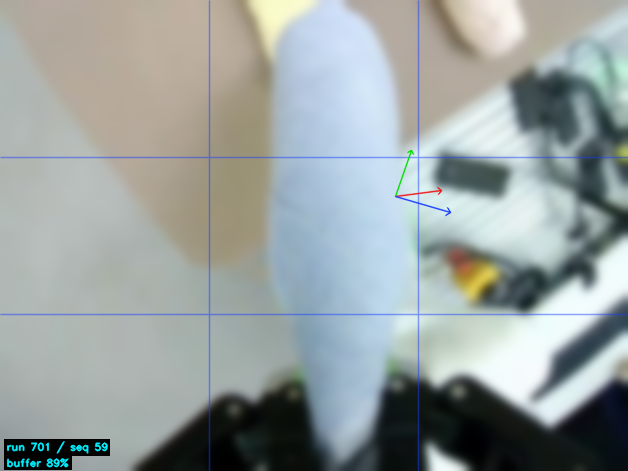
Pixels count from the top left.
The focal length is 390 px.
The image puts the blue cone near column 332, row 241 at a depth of 13 cm.
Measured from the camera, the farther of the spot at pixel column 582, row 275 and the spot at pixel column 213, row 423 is the spot at pixel column 582, row 275.
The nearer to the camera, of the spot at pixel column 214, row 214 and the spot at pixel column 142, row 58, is the spot at pixel column 142, row 58.
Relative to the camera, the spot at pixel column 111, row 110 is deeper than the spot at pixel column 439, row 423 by 31 cm.
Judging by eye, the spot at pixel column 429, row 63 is 44 cm from the camera.
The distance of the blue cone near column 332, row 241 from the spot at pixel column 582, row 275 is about 85 cm.
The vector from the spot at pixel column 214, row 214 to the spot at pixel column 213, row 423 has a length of 40 cm.
